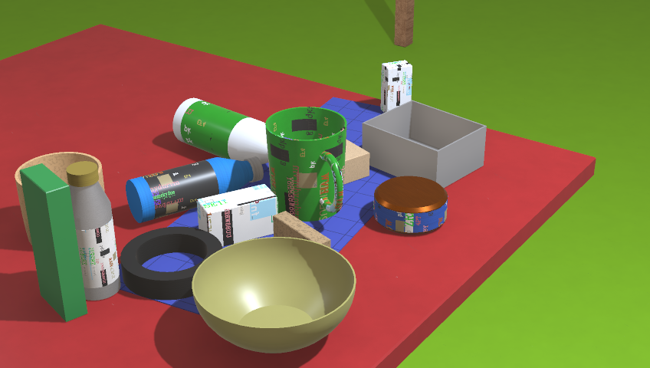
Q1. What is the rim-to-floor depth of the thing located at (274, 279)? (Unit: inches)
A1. 2 inches

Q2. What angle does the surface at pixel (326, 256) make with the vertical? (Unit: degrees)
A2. 10°

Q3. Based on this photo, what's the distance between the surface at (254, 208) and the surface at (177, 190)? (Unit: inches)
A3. 4 inches

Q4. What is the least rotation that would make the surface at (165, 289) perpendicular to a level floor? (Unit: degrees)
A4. 0°

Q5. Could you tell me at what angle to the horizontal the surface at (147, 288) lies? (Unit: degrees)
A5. 90°

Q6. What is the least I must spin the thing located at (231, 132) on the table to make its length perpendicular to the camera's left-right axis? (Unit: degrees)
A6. 50°

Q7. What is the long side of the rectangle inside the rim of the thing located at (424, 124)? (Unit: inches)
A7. 5 inches

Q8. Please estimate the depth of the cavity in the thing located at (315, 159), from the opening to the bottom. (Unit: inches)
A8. 4 inches

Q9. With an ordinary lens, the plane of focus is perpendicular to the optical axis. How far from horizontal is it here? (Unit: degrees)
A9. 62°

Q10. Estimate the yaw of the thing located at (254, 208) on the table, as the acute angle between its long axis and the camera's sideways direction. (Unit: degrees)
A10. 26°

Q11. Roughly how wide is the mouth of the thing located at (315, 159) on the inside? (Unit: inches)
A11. 4 inches

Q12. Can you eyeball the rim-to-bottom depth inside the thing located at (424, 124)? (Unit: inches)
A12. 2 inches

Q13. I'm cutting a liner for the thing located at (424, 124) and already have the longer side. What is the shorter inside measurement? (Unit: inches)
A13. 4 inches

